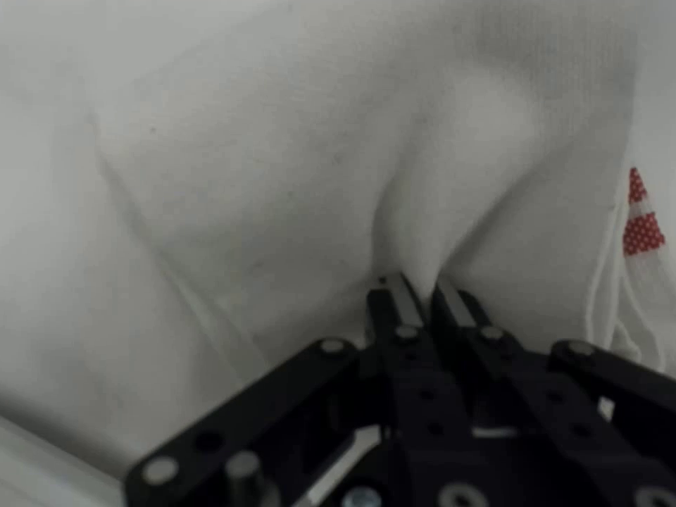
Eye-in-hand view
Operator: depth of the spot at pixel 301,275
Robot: Approx. 16.9 centimetres
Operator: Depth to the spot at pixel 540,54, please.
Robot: Approx. 15.0 centimetres
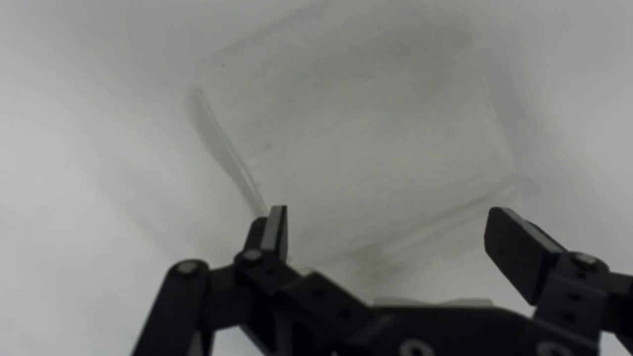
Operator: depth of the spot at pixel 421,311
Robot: Approx. 9.5 centimetres
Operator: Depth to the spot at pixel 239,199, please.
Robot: Approx. 24.6 centimetres
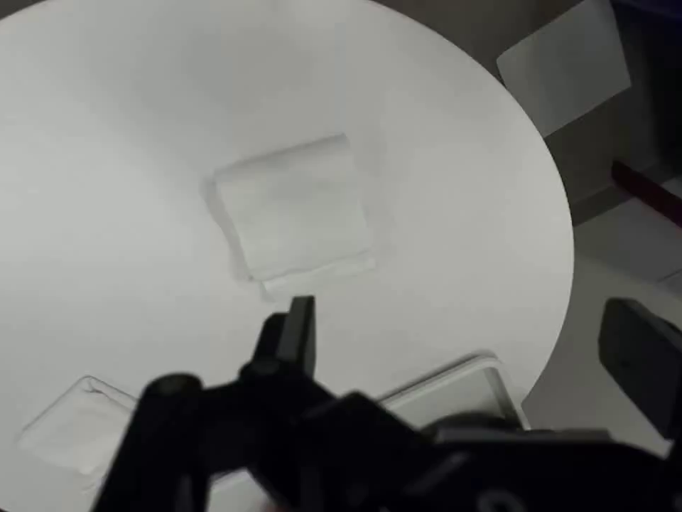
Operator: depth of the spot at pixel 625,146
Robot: Approx. 143.0 centimetres
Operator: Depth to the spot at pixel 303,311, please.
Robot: Approx. 14.7 centimetres
